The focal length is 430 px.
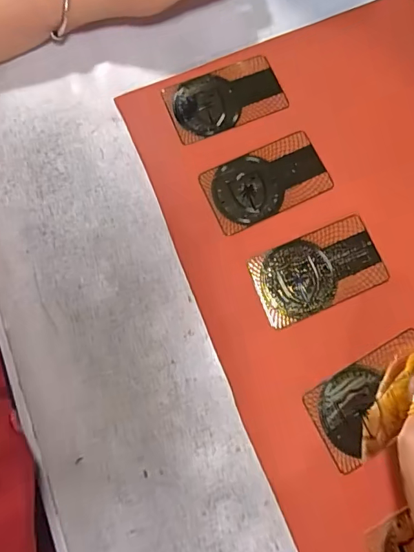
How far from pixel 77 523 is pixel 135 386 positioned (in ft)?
0.25

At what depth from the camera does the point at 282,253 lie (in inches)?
11.56

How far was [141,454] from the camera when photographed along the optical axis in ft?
0.96

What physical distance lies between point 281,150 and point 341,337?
13.1 cm

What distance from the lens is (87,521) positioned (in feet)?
0.95

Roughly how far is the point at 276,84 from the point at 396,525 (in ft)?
0.94

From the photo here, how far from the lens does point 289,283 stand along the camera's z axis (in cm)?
29.3

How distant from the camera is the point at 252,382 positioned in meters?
0.29

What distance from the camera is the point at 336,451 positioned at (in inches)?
11.27

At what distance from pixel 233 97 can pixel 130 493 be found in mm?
262

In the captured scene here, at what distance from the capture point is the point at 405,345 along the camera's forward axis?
290 mm

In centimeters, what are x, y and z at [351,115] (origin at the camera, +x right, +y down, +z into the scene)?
(10.6, -11.9, 29.6)

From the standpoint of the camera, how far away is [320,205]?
0.30 meters

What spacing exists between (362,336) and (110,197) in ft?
0.63

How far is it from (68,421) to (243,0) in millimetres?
329

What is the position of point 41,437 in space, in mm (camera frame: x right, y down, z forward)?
(-99, 90, 294)

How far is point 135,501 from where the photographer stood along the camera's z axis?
0.29m

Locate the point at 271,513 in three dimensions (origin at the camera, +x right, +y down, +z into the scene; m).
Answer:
(0.039, 0.131, 0.292)
